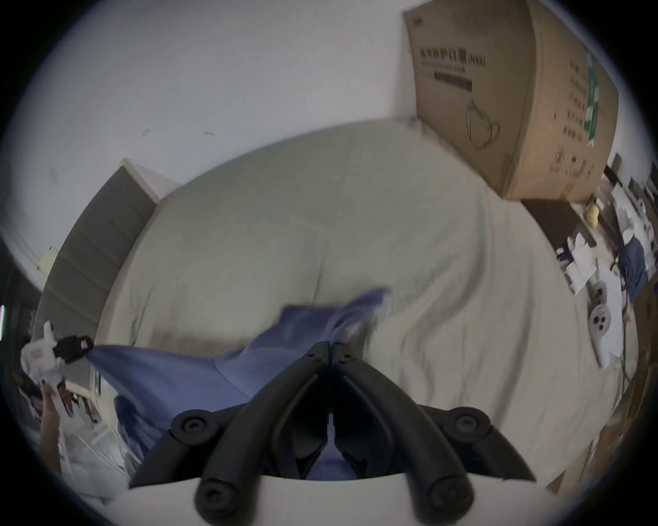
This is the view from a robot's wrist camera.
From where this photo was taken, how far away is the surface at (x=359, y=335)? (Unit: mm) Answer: Approximately 240 millimeters.
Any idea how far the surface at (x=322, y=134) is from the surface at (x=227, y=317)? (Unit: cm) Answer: ~70.4 centimeters
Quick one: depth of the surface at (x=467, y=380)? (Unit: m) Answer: 0.172 meters.
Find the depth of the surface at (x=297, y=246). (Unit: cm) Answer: It's about 34.9 centimeters away.
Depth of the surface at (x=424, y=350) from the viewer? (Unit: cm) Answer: Estimated at 21.0 centimeters.
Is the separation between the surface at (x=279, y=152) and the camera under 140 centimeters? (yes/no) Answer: yes
